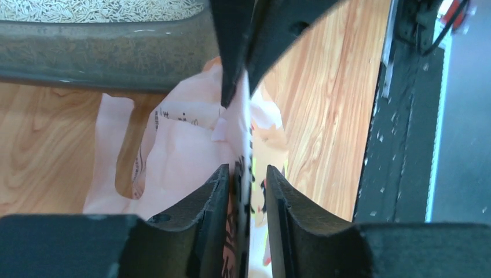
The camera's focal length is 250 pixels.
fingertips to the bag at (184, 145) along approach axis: 2.6 cm.
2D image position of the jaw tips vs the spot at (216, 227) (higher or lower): Higher.
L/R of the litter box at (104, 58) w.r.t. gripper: Left.
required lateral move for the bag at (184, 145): Left.
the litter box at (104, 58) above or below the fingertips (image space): Above.
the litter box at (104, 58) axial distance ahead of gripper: 8.5 cm.
